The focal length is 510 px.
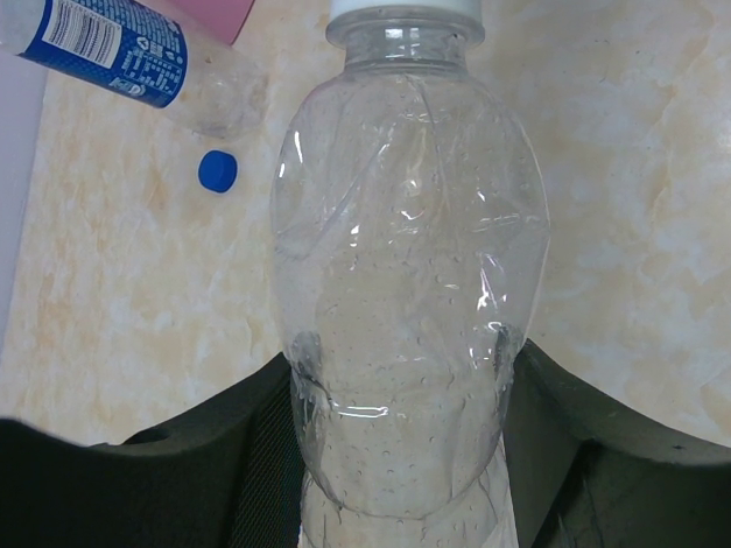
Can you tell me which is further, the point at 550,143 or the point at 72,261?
the point at 72,261

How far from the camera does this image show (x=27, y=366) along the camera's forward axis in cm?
55.0

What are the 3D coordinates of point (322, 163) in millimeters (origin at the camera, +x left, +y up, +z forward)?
(7, 19, 88)

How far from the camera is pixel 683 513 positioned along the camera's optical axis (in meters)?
0.050

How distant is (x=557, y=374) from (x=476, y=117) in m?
0.058

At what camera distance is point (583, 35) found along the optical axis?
0.236 meters

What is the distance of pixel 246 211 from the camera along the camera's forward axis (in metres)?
0.370

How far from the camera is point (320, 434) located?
9.5 cm

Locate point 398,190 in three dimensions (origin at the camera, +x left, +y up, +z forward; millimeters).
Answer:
(-6, 14, 85)

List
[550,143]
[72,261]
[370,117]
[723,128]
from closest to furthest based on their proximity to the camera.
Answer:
[370,117] < [723,128] < [550,143] < [72,261]

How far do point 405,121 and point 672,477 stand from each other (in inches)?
2.53

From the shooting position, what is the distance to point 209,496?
6.1cm

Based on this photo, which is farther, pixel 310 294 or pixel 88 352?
pixel 88 352

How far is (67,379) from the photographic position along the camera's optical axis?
1.635 feet

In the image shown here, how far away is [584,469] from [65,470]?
6.8 cm

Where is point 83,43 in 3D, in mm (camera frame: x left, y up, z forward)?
(145, 119, 273)

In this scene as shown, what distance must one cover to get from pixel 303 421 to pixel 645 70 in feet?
0.706

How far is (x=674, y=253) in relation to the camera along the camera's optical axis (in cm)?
20.2

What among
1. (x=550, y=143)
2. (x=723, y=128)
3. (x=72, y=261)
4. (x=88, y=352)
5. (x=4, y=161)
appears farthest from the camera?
(x=4, y=161)

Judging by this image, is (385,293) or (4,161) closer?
(385,293)

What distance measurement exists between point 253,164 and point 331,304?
30.4 centimetres

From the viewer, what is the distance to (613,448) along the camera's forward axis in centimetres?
6.6

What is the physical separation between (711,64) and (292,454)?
0.745 feet
